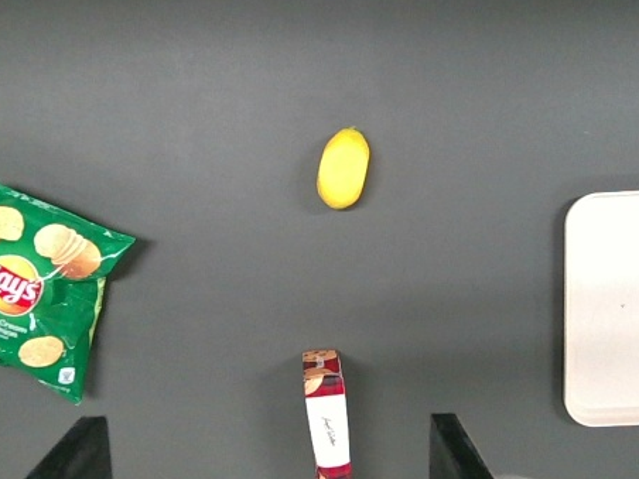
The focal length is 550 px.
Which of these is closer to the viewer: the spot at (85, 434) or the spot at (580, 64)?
spot at (85, 434)
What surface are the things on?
They are on a plain, dark grey surface.
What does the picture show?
A yellow lemon-like fruit, a green Lay's chip bag, a red and white box and a pale rounded tray lie on a grey surface, with dark gripper fingers at the bottom edge.
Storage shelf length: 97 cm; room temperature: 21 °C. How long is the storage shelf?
The storage shelf is 97 cm long.
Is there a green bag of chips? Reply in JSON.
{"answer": "yes"}
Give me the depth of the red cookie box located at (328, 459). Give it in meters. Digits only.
0.525
